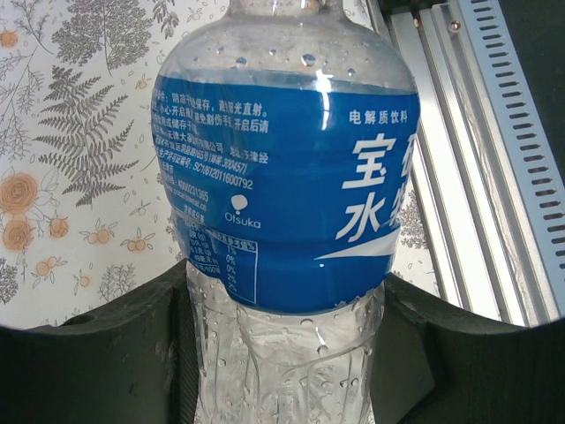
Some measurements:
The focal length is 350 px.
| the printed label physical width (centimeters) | 5.2 |
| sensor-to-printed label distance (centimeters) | 6.0 |
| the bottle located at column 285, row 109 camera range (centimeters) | 5.6 |
